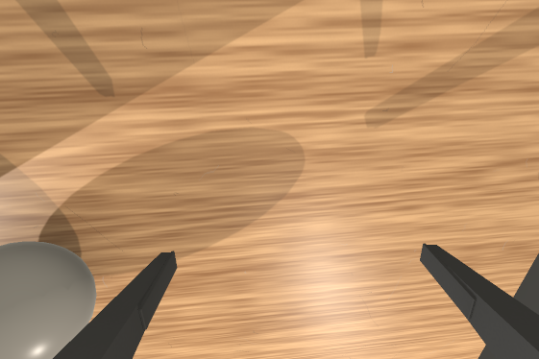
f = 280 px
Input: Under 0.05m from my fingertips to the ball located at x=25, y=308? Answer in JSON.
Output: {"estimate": false}
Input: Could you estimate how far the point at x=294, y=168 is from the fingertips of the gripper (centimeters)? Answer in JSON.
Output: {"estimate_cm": 5}
